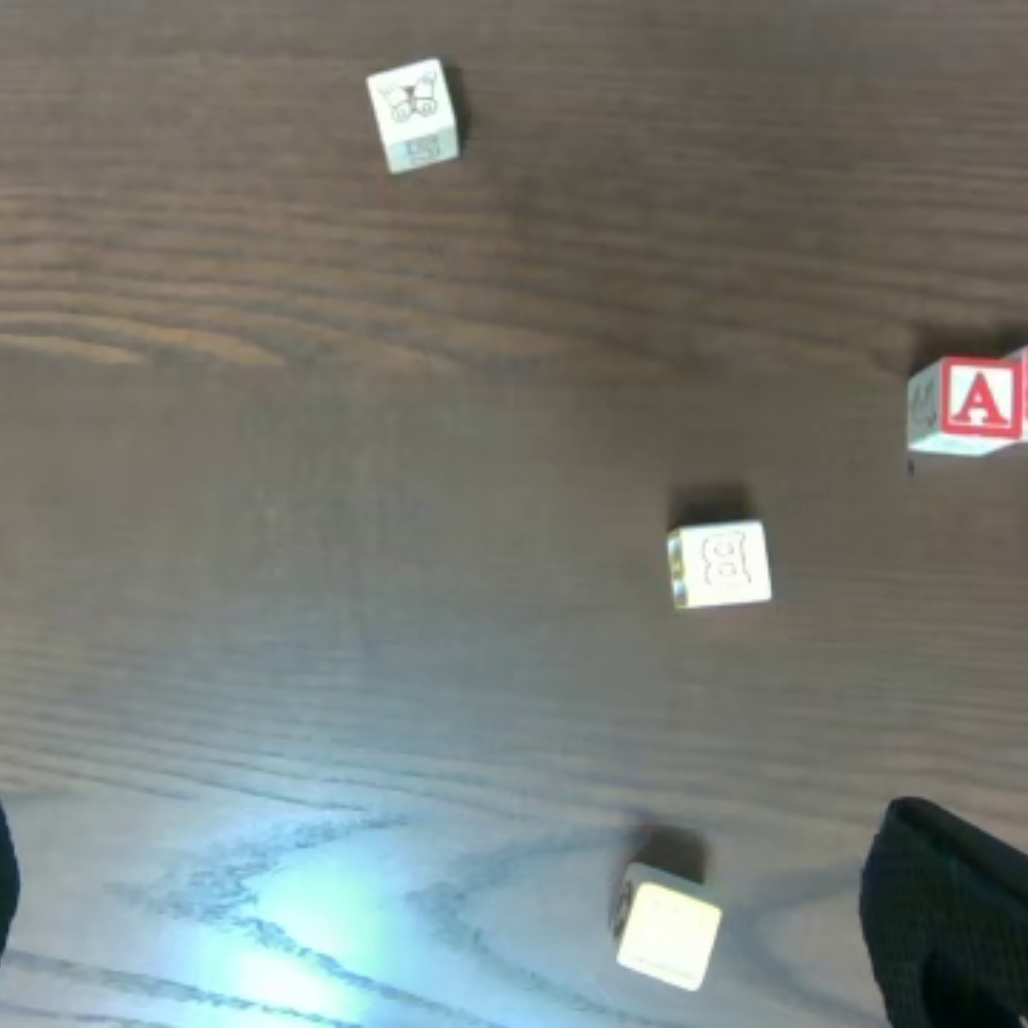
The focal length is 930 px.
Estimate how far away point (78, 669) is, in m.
0.39
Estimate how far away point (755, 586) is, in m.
0.34
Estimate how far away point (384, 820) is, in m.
0.37
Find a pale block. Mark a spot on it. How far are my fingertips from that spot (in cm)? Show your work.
Where the fingertips would meet: at (419, 844), depth ≈ 9.5 cm
Pale block: at (718, 552), depth ≈ 34.0 cm
Ahead = object depth - fingertip depth = 34.0 - 9.5 = 24.5 cm
Right of the fingertips ≈ 10.7 cm
Down from the fingertips ≈ -2.0 cm
Total distance = sqrt(ahead^2 + right^2 + down^2) = sqrt(24.5^2 + 10.7^2 + (-2.0)^2) = 26.8 cm
